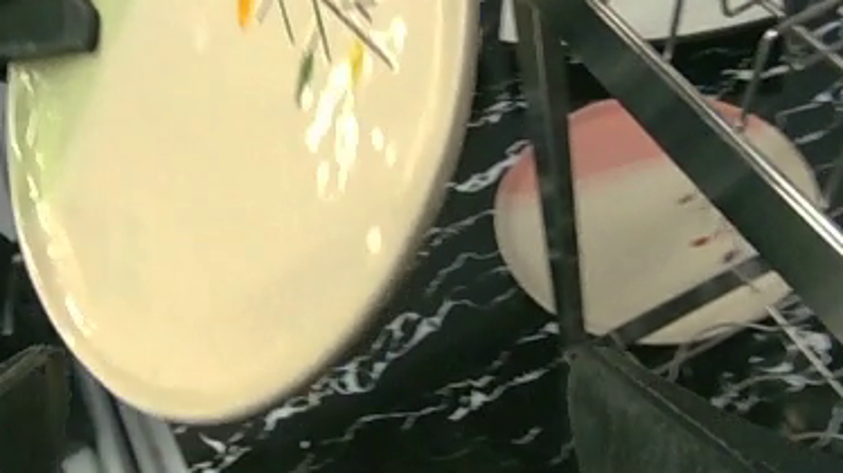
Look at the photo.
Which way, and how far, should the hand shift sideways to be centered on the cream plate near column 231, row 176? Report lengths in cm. Left: 2.5 centimeters.
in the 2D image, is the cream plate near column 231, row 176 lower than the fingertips No.
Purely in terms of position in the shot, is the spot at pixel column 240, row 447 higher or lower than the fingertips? Lower.
